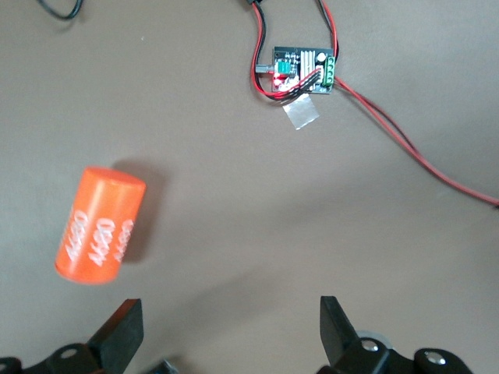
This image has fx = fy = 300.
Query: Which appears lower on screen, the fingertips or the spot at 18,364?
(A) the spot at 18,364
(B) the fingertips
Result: A
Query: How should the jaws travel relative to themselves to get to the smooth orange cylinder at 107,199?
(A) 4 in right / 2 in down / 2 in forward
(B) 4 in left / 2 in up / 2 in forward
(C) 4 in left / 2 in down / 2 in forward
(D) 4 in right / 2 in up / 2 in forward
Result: B
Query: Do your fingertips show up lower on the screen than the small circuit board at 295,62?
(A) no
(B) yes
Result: B
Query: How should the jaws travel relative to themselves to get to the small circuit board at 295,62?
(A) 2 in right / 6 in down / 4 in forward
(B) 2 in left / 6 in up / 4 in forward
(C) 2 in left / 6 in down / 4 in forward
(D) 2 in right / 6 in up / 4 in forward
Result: D
